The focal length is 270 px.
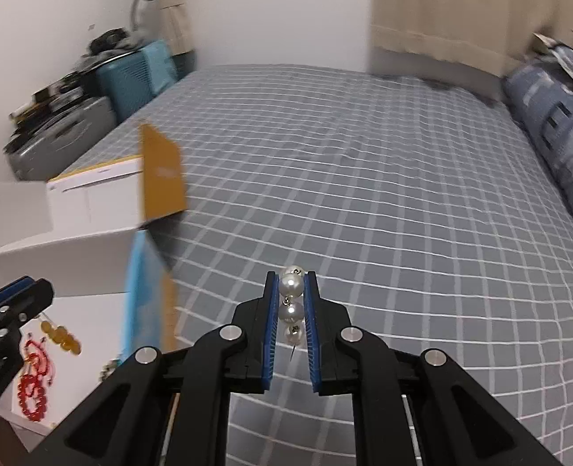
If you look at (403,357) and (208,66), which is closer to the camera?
(403,357)

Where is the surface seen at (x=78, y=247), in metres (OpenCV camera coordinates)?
(-0.258, 0.023, 0.265)

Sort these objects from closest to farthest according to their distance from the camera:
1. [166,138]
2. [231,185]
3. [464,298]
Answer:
1. [464,298]
2. [166,138]
3. [231,185]

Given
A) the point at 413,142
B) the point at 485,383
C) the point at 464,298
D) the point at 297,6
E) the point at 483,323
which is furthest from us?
the point at 297,6

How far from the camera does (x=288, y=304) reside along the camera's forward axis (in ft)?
0.38

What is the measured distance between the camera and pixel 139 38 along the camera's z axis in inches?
32.07

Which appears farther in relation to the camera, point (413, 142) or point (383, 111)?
point (383, 111)

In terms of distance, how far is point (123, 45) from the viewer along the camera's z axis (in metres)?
0.78

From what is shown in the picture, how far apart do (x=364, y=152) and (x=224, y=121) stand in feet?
1.41

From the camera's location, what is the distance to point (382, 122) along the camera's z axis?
716 mm

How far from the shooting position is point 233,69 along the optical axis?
3.350 feet

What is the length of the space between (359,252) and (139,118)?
2.941ft

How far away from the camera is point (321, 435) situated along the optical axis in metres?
0.22

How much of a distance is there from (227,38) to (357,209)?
1.06m

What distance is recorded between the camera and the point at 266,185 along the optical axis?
1.725 ft

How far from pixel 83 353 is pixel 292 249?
35.0 centimetres

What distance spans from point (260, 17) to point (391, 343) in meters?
1.21

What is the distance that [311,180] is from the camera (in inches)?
20.96

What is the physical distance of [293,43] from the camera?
93.4cm

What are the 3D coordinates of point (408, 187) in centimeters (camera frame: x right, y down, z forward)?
(24.7, -9.0, 50.8)

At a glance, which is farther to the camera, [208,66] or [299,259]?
[208,66]

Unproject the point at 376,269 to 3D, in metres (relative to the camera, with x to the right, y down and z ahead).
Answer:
(0.126, 0.053, 0.369)

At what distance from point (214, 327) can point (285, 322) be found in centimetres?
22.8
